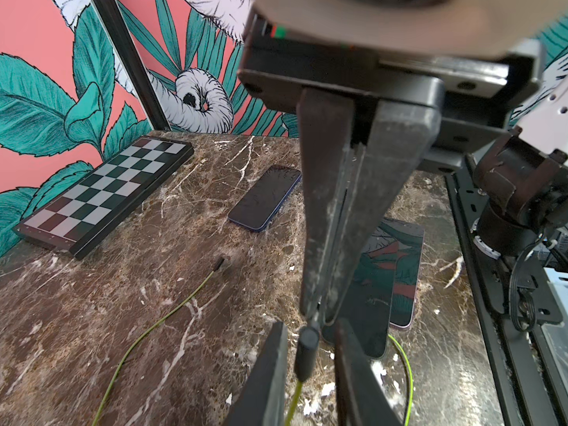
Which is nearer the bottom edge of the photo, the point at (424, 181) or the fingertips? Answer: The fingertips are closer to the bottom edge than the point at (424, 181).
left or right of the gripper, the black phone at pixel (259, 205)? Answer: Confirmed: left.
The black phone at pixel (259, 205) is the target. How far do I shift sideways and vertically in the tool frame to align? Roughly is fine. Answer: Go 0.09 m to the left and 0.15 m down.
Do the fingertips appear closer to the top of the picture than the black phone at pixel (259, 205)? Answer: No.
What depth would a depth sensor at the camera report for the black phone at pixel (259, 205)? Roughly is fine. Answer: Depth: 0.46 m.
